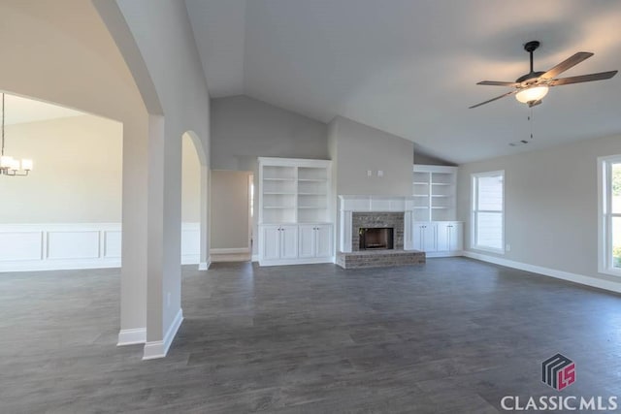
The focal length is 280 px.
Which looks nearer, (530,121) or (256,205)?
(530,121)

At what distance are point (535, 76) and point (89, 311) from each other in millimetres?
5825

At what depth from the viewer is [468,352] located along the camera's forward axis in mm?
2652

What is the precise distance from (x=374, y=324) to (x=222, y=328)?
68.0 inches

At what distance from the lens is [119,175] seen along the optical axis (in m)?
6.16

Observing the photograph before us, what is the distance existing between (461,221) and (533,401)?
6.32 meters

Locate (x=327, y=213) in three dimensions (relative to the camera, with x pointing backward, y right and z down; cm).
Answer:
(-704, 42, 17)

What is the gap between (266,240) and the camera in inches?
252

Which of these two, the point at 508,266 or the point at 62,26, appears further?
the point at 508,266

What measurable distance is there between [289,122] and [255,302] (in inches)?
181

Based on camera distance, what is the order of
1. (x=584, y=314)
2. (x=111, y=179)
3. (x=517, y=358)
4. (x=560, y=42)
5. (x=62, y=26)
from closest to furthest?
(x=62, y=26), (x=517, y=358), (x=560, y=42), (x=584, y=314), (x=111, y=179)

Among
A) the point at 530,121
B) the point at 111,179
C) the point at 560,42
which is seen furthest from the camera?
the point at 111,179

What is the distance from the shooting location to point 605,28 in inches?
109

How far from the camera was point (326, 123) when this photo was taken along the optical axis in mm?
7270

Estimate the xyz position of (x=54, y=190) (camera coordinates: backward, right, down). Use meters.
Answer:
(-5.88, -5.34, -0.34)

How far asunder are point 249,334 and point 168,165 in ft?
6.35

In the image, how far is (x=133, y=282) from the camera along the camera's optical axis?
2840 millimetres

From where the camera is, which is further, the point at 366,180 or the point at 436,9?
the point at 366,180

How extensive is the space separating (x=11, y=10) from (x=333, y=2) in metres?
2.81

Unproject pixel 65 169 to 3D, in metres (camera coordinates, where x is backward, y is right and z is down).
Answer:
(-5.92, -5.15, -0.80)

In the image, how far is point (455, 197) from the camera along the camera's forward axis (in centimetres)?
783

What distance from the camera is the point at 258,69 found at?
5.29 m

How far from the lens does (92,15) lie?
2.00 m
